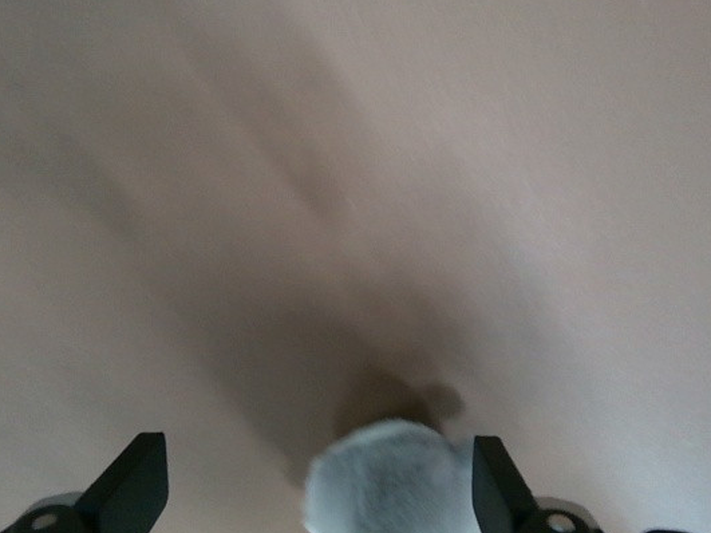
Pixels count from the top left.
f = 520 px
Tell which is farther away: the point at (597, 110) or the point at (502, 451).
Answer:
The more distant is the point at (597, 110).
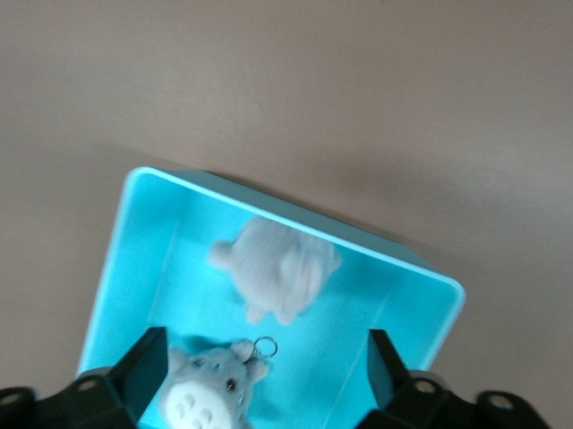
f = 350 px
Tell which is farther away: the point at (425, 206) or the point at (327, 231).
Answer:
The more distant is the point at (425, 206).
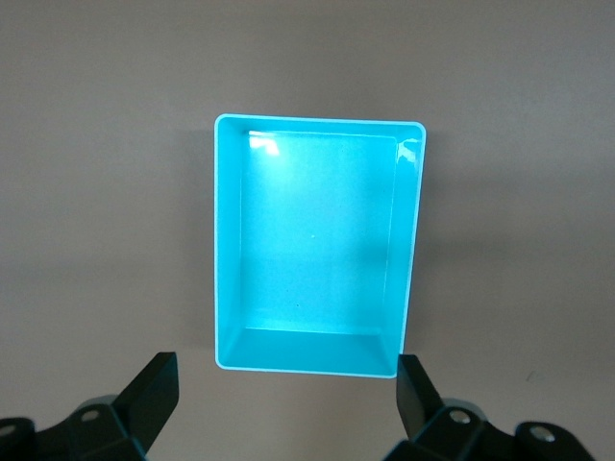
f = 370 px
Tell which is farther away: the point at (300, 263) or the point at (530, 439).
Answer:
The more distant is the point at (300, 263).
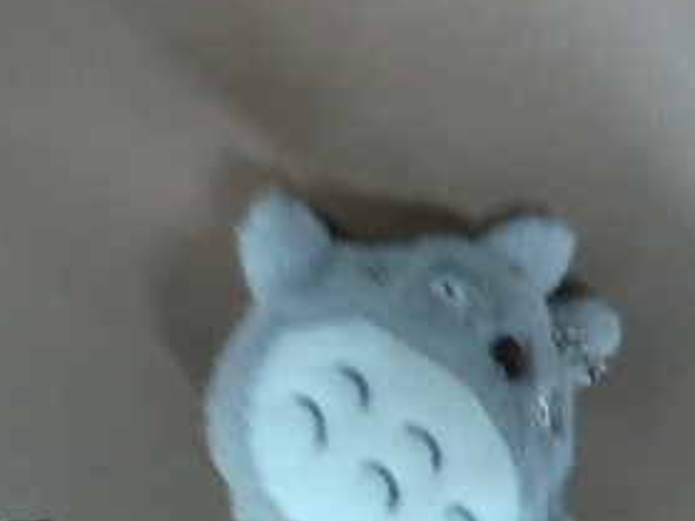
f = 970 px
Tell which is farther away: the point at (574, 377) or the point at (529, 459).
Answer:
The more distant is the point at (574, 377).
